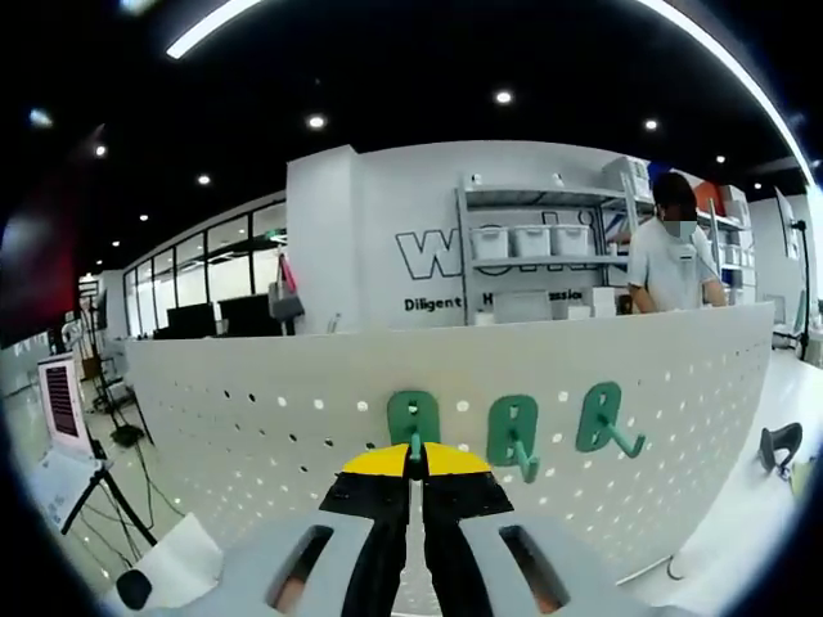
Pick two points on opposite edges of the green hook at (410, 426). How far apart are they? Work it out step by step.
Physical span ≈ 2.5 cm
Edge pixels: (388, 426), (439, 426)
Span in the image = 439 − 388 = 51 px
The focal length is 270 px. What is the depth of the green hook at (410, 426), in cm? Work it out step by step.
Depth = focal length × physical span ÷ span in the image = 270 × 2.5 ÷ 51 = 13.2 cm
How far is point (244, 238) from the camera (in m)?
3.15
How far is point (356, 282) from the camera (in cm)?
239.3
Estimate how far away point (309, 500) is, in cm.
15.3
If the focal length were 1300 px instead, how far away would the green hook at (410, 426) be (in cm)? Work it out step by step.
Depth = focal length × physical span ÷ span in the image = 1300 × 2.5 ÷ 51 = 63.7 cm
